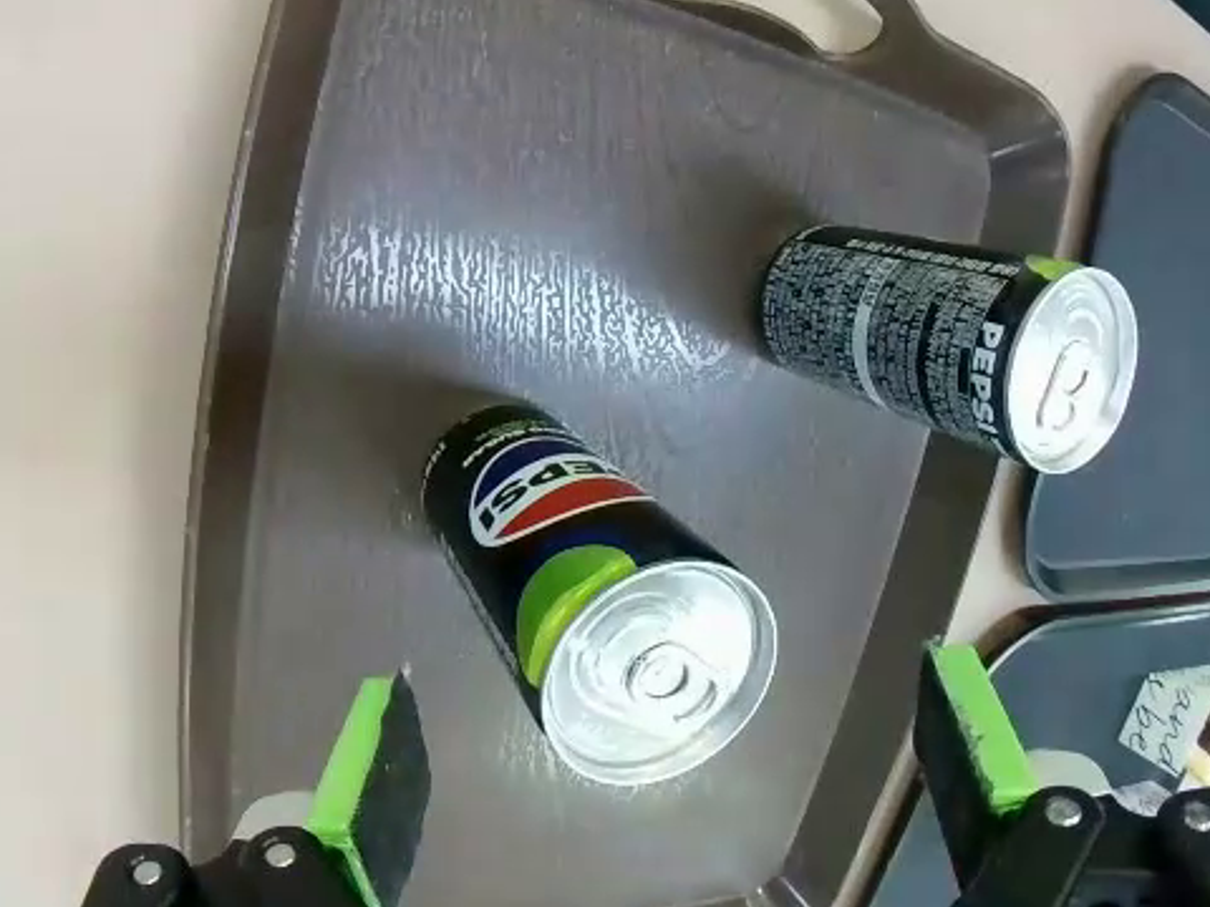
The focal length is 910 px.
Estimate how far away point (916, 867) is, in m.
0.46
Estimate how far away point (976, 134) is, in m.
0.32
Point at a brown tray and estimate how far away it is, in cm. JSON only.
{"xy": [520, 180], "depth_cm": 25.1}
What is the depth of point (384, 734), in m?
0.12
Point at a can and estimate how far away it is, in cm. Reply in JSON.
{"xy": [996, 348], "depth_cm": 19.8}
